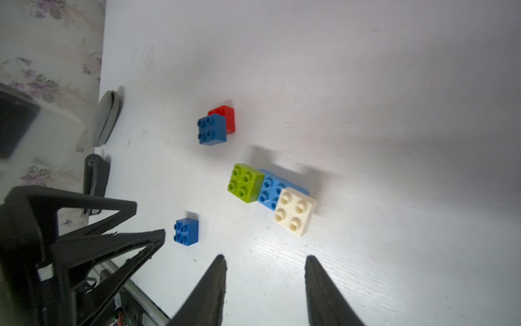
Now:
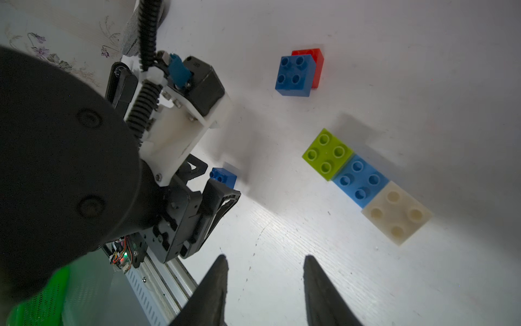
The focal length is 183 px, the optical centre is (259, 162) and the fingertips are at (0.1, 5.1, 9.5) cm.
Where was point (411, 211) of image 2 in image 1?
[295, 207]
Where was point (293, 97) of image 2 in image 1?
[221, 143]
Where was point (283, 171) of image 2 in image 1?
[230, 204]
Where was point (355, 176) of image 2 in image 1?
[268, 192]
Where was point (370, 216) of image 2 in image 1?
[277, 221]
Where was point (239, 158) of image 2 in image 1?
[197, 205]
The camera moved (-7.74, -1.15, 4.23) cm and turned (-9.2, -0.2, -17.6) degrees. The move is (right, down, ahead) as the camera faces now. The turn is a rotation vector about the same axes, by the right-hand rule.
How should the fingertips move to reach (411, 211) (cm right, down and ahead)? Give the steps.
Match in image 1: (295, 207)
Lens distortion: small
Without the rotation = (295, 207) rotated by (9.2, 0.2, 17.6) degrees = (284, 186)
Shift in x = 284 - 411 = -127 px
Pixels from centre = 284 - 259 = 25 px
Depth = (focal length * move right - pixels from centre * move ahead) / shift = (183 * (-7.74) - 25 * 4.23) / (-127) = (-1416.42 - 105.75) / (-127) = -1522.17 / (-127) = 12.0 cm
Right of the camera: about 10.0 cm
Down from the camera: about 3.0 cm
Offset = (right, down, depth) - fingertips = (10.0, 3.0, 12.0) - (0.1, 5.1, 9.5) = (9.9, -2.1, 2.5) cm
Would closing now pinch that exact spot? no
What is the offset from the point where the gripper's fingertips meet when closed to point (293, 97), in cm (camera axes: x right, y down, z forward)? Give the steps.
Match in image 1: (221, 143)
Lens distortion: small
Without the rotation = (221, 143) rotated by (9.2, 0.2, 17.6) degrees = (233, 102)
Shift in x = 233 - 293 = -60 px
Pixels from centre = 233 - 259 = -26 px
Depth = (focal length * move right - pixels from centre * move ahead) / shift = (183 * (-7.74) - (-26) * 4.23) / (-60) = (-1416.42 - (-109.98)) / (-60) = -1306.44 / (-60) = 21.8 cm
Right of the camera: about 4.0 cm
Down from the camera: about -7.2 cm
Offset = (right, down, depth) - fingertips = (4.0, -7.2, 21.8) - (0.1, 5.1, 9.5) = (3.9, -12.3, 12.3) cm
Would closing now pinch that exact spot? no
